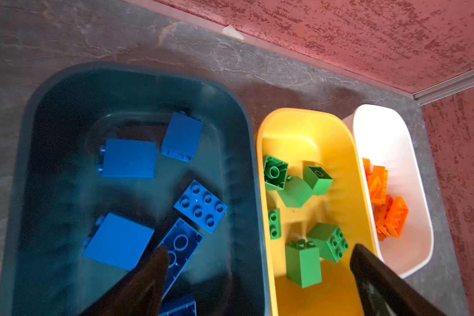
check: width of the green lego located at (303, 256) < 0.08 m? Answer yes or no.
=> yes
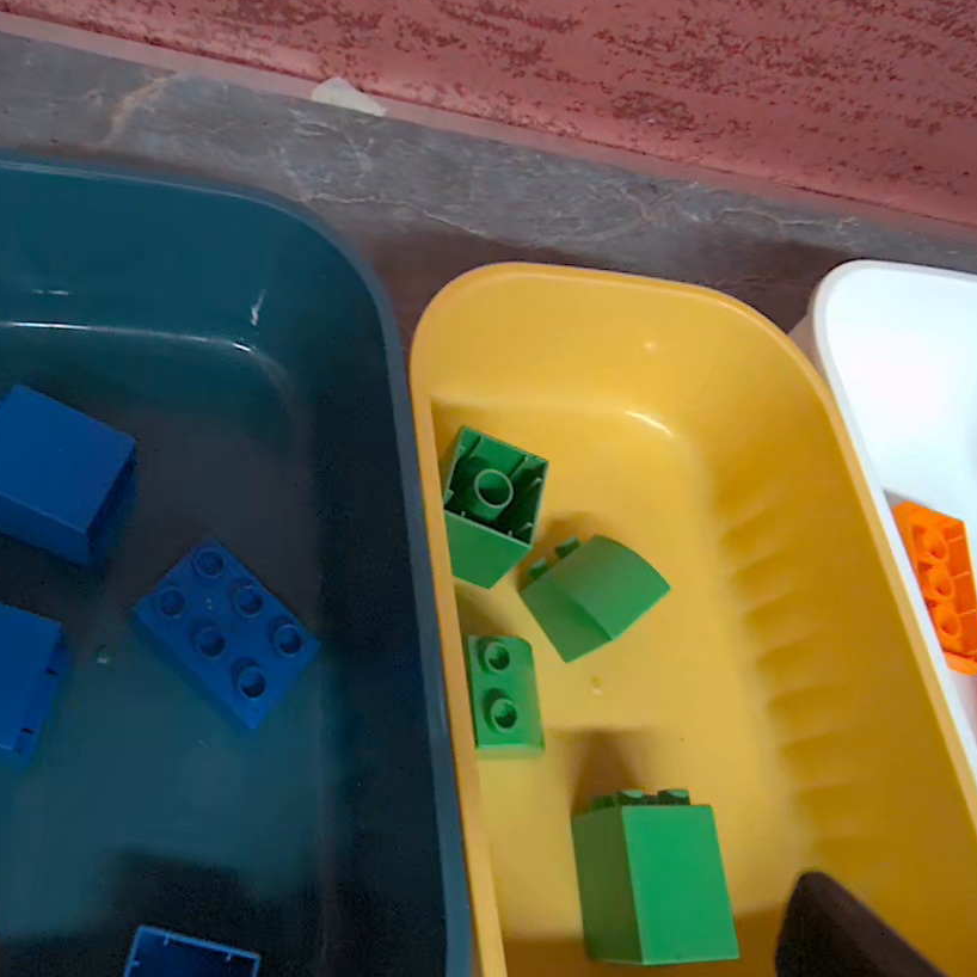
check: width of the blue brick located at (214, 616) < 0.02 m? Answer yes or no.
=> no
